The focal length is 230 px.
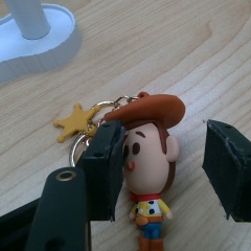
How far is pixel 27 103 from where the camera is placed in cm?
15.1

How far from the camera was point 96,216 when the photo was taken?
0.243 feet

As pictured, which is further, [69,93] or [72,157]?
[69,93]

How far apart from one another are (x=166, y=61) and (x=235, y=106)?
0.057 metres

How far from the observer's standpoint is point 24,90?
0.157 meters

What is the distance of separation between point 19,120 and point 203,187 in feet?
0.377

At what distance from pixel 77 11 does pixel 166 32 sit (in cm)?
8.0

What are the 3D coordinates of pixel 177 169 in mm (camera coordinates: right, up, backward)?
(28, -23, -119)

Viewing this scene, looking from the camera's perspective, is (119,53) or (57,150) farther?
(119,53)

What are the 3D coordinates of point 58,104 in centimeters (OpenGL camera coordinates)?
(-4.3, 1.4, -14.9)

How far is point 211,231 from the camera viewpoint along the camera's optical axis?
10.2 cm

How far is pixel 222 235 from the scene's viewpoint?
10.0cm

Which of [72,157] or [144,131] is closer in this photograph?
[144,131]

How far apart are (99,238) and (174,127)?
0.070 meters

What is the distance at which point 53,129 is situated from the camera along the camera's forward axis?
13.9 centimetres

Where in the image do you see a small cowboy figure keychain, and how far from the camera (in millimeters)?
(147, 157), 86 millimeters

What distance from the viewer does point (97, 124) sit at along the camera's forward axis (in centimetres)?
13.7

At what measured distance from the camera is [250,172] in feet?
0.217

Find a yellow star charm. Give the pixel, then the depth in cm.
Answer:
[73, 121], 13.6 cm
